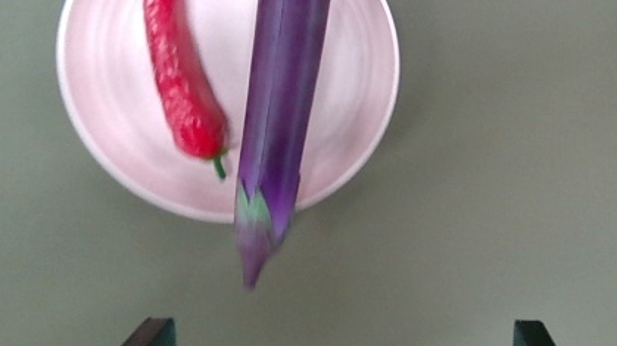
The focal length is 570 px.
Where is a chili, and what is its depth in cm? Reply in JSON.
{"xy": [173, 37], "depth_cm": 32.4}
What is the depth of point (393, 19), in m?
0.38
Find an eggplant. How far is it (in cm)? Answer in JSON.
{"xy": [287, 43], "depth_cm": 30.6}
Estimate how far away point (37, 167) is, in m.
0.36
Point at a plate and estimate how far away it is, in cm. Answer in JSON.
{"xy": [105, 74], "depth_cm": 33.9}
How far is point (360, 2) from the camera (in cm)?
35.6
